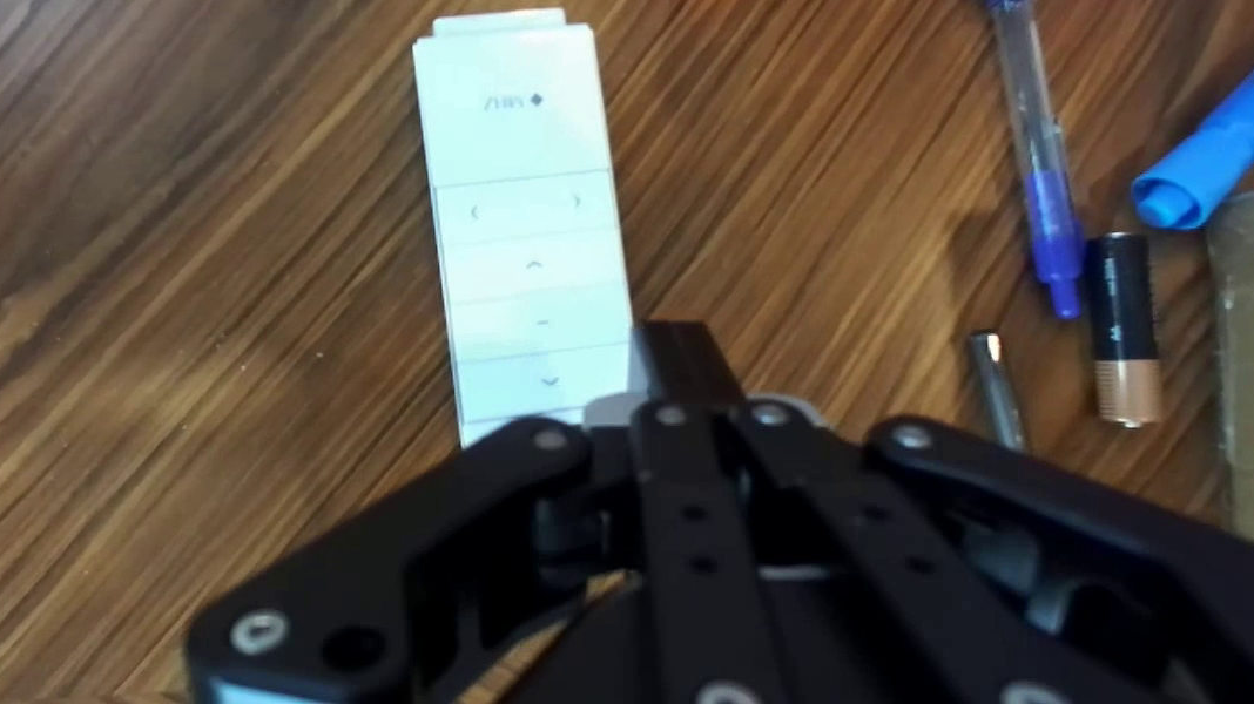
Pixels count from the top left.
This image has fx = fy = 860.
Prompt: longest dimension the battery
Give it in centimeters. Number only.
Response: 4.9

